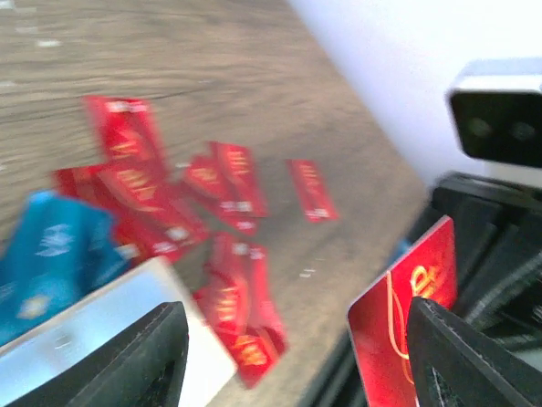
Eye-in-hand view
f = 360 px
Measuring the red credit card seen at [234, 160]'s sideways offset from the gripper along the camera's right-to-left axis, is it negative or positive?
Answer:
Positive
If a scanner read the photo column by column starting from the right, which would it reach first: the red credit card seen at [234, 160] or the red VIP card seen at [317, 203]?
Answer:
The red VIP card
